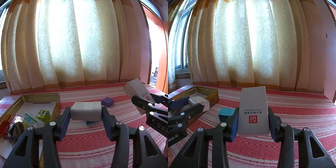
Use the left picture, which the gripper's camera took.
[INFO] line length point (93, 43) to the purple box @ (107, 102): 334mm
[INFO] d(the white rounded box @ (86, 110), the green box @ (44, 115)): 154mm
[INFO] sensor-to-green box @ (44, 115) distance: 193mm
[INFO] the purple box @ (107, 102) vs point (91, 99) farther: point (91, 99)
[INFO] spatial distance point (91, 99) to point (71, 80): 193mm
